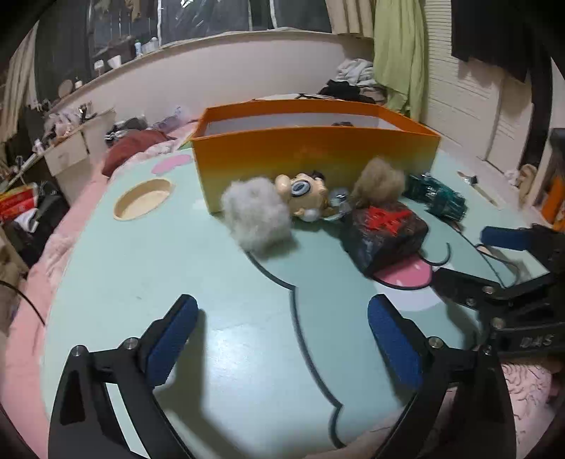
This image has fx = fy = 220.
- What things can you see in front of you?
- Orange box, fluffy balls, small toy figure, dark wrapped block, green cloth, table
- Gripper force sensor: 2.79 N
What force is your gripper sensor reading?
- 2.79 N
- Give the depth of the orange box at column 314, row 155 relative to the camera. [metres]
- 0.178 metres
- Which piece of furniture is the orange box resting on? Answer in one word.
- Table
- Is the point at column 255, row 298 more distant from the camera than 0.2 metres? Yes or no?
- no
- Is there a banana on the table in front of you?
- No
